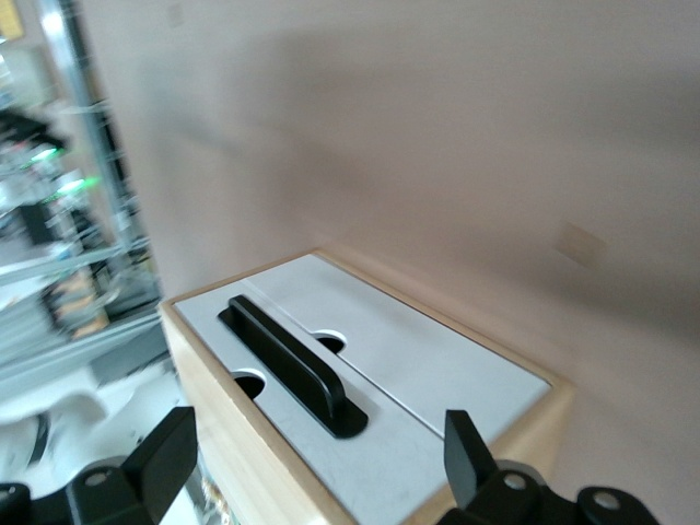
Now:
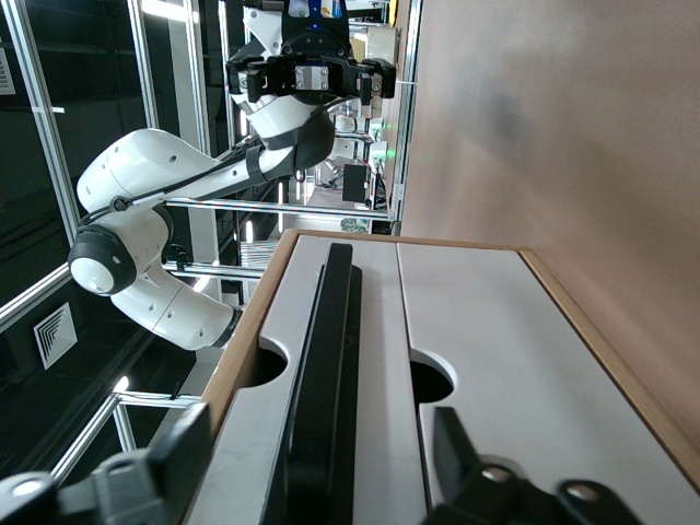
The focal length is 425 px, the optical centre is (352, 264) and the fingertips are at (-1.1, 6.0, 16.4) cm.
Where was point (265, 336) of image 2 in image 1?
[233, 370]
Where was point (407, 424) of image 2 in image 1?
[342, 360]
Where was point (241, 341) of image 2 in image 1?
[226, 380]
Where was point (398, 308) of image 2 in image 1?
[285, 317]
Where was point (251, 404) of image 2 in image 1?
[268, 400]
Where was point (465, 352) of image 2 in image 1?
[334, 321]
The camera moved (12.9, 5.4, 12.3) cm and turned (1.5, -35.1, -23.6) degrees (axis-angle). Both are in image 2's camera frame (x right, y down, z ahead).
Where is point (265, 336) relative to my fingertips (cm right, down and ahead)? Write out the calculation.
Same point in image 1: (233, 370)
Lens distortion: small
Corrected for the turn = (233, 370) rotated by (-1.5, 35.1, 23.6) degrees = (458, 379)
Parallax in x = 458 - 265 = 193 px
Pixels from centre = 458 - 352 = 106 px
Depth = (focal length × move right - pixels from centre × move ahead) / parallax = (425 × 12.9 - 106 × 12.3) / 193 = (5482.5 - 1303.8) / 193 = 4178.7 / 193 = 21.7 cm
Right of the camera = (x - centre x) × depth / focal length = (265 - 352) × 21.7 / 425 = -4.4 cm
Down from the camera = (y - centre y) × depth / focal length = (336 - 264) × 21.7 / 425 = 3.7 cm
Offset = (right, down, depth) - fingertips = (-4.4, 3.7, 21.7) - (-1.1, 6.0, 16.4) = (-3.3, -2.3, 5.3) cm
Would closing now pinch that exact spot? no
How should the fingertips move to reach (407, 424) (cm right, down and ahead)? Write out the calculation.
Same point in image 1: (342, 360)
Lens distortion: small
Corrected for the turn = (342, 360) rotated by (-1.5, 35.1, 23.6) degrees = (575, 435)
Parallax in x = 575 - 407 = 168 px
Pixels from centre = 575 - 352 = 223 px
Depth = (focal length × move right - pixels from centre × move ahead) / parallax = (425 × 12.9 - 223 × 12.3) / 168 = (5482.5 - 2742.9) / 168 = 2739.6 / 168 = 16.3 cm
Right of the camera = (x - centre x) × depth / focal length = (407 - 352) × 16.3 / 425 = 2.1 cm
Down from the camera = (y - centre y) × depth / focal length = (424 - 264) × 16.3 / 425 = 6.1 cm
Offset = (right, down, depth) - fingertips = (2.1, 6.1, 16.3) - (-1.1, 6.0, 16.4) = (3.2, 0.1, -0.1) cm
Would closing now pinch that exact spot? maybe
